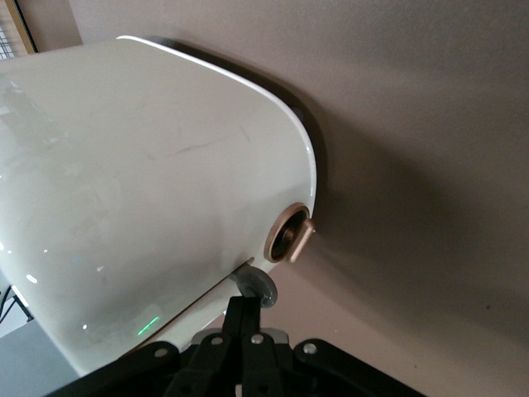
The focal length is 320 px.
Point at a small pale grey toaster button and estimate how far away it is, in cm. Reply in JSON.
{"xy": [259, 285], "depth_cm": 15.4}
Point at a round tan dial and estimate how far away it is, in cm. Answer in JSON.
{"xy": [290, 235], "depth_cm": 18.9}
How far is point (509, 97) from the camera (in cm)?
12.3
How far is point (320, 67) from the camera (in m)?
0.18
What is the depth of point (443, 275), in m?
0.18
